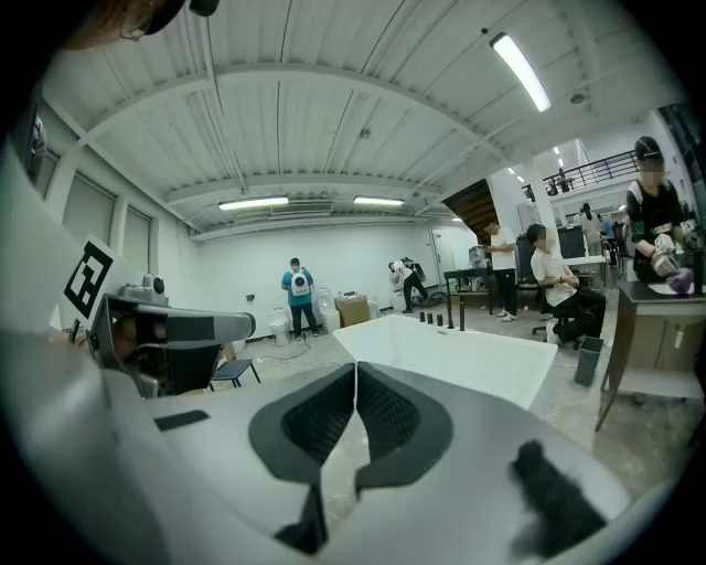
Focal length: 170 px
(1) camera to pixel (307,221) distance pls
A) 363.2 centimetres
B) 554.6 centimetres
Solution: A) 363.2 centimetres
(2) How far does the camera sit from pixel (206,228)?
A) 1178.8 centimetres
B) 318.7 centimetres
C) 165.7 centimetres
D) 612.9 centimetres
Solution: B) 318.7 centimetres
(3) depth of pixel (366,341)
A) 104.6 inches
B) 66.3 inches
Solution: B) 66.3 inches
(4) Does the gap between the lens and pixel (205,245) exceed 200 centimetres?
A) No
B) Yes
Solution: B) Yes
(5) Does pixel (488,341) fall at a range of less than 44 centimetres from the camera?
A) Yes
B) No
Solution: B) No
